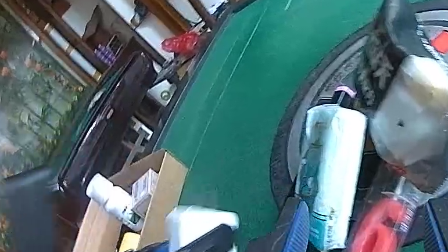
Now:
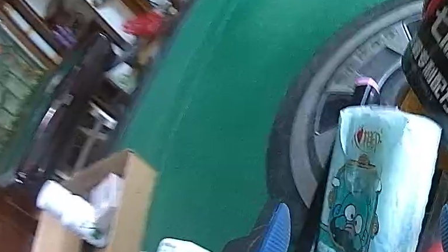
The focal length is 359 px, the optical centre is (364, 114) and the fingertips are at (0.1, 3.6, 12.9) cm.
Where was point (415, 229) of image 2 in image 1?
[347, 192]
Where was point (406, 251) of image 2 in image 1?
[340, 207]
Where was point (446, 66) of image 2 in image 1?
[370, 72]
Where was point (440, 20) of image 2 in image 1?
[372, 38]
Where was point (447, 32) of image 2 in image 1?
[373, 47]
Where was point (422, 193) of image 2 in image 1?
[350, 165]
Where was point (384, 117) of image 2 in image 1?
[328, 110]
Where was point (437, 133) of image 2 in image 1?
[363, 121]
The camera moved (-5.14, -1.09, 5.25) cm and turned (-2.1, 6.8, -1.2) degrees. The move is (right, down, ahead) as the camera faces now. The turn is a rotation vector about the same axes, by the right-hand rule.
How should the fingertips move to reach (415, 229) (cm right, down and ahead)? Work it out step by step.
In image 1: (347, 192)
Lens distortion: small
Without the rotation = (347, 192) rotated by (2.1, -6.8, 1.2) degrees = (303, 178)
Parallax in x = 303 - 415 = -112 px
Pixels from centre = 303 - 364 = -61 px
Depth = (focal length × move right - pixels from centre × move ahead) / parallax = (359 × (-5.14) - (-61) × 5.25) / (-112) = (-1845.26 - (-320.25)) / (-112) = -1525.01 / (-112) = 13.6 cm
Right of the camera ≈ 2.0 cm
Down from the camera ≈ 4.6 cm
From the fingertips = (right, down, depth) - fingertips = (2.0, 4.6, 13.6) - (0.1, 3.6, 12.9) = (1.9, 1.0, 0.7) cm
Between the fingers? maybe
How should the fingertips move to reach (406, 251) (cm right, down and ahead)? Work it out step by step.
In image 1: (340, 207)
Lens distortion: small
Without the rotation = (340, 207) rotated by (2.1, -6.8, 1.2) degrees = (295, 193)
Parallax in x = 295 - 406 = -111 px
Pixels from centre = 295 - 364 = -69 px
Depth = (focal length × move right - pixels from centre × move ahead) / parallax = (359 × (-5.14) - (-69) × 5.25) / (-111) = (-1845.26 - (-362.25)) / (-111) = -1483.01 / (-111) = 13.4 cm
Right of the camera ≈ 1.7 cm
Down from the camera ≈ 5.4 cm
From the fingertips = (right, down, depth) - fingertips = (1.7, 5.4, 13.4) - (0.1, 3.6, 12.9) = (1.6, 1.8, 0.5) cm
Between the fingers? no
